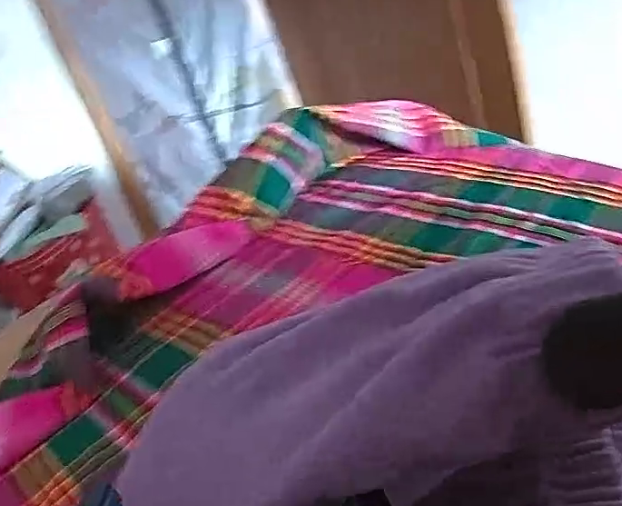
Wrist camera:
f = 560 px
Input: What distance is pixel (193,127) from the camera at? Answer in metres. Leave out the unit.
Output: 1.88
Input: What is the Euclidean distance between pixel (108,333) and pixel (244,152)? Answer in metres. Leave out the unit.
Output: 0.20
Input: Which one is more in the foreground, pixel (316,7) or pixel (77,148)?
Output: pixel (77,148)
Input: which one closer to camera, pixel (313,61) or pixel (108,333)?
Output: pixel (108,333)
Input: So is pixel (244,152) further from the camera than 0.62 meters, would you say? True or false?
Output: false
Input: Depth of pixel (437,123) from the viewer? Answer in metres. Leave out the unit.
Output: 0.54
